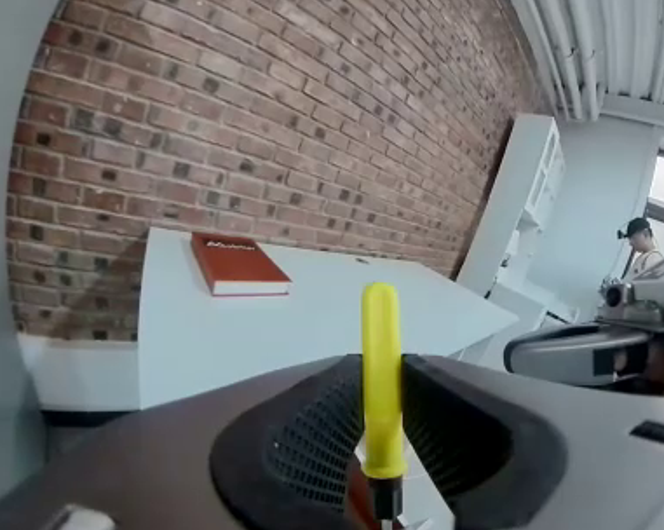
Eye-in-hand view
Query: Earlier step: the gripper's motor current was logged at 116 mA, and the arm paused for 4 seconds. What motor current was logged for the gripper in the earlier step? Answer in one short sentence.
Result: The gripper's motor current was logged at 116 mA.
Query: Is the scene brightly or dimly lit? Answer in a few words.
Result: Brightly lit
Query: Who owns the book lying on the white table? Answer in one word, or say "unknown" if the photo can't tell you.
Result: Unknown
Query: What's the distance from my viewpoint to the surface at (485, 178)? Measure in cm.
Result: ~151 cm
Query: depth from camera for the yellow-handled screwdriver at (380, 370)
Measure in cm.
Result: ~11 cm
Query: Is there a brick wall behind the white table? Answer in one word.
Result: Yes
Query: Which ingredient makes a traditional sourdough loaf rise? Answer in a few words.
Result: A fermented sourdough starter
